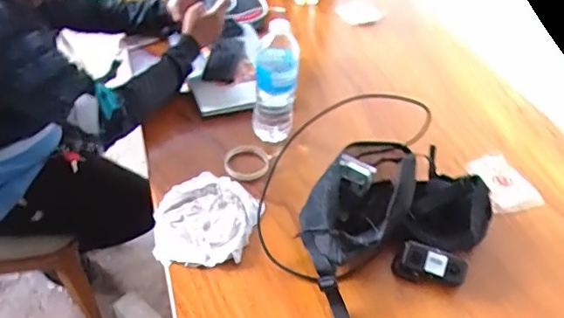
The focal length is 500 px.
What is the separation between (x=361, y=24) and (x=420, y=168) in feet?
1.946

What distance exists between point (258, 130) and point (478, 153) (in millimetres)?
449

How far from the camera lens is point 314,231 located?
0.796 metres

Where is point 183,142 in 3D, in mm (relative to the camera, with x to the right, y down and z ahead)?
(-215, -35, 1083)

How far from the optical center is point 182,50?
1009mm

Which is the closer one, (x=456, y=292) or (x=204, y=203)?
(x=456, y=292)

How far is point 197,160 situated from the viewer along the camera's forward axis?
1150 mm

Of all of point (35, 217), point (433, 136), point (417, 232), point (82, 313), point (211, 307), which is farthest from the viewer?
point (82, 313)

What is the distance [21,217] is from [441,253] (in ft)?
3.137

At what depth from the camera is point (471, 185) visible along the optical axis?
855mm

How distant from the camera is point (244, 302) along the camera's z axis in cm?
76.4

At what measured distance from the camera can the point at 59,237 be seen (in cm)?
125.9

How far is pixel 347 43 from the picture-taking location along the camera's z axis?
4.206 ft

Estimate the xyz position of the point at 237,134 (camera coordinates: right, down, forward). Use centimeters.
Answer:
(-10.3, -5.7, 113.1)

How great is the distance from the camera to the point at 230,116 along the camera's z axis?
3.608 feet

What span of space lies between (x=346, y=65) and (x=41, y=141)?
71.8 cm

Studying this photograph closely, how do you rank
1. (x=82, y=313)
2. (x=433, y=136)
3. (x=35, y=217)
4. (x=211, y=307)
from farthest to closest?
1. (x=82, y=313)
2. (x=35, y=217)
3. (x=433, y=136)
4. (x=211, y=307)

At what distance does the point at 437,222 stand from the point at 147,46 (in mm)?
807

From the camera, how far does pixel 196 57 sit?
1.089 meters

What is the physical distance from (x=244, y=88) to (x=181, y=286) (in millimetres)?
479

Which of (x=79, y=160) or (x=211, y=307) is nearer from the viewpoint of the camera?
(x=211, y=307)

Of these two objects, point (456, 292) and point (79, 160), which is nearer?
point (456, 292)

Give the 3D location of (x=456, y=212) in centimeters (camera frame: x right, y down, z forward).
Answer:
(29.9, 9.2, 85.0)
